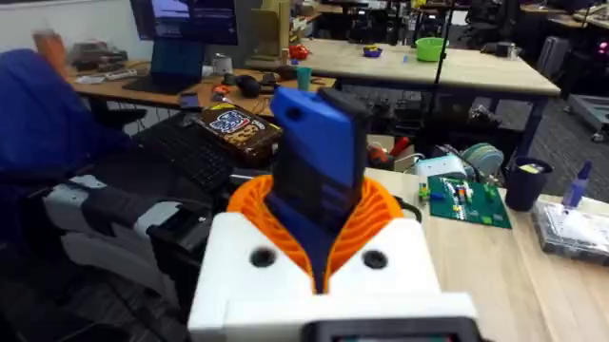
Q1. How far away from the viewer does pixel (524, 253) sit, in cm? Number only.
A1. 65.3

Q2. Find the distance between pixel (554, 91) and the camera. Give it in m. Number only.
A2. 1.927

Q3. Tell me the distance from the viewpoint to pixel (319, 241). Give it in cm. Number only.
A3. 17.9

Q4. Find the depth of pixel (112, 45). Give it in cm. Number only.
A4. 219.0

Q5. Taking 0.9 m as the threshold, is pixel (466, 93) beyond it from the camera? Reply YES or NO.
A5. YES

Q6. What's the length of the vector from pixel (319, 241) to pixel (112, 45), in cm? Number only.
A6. 249.6

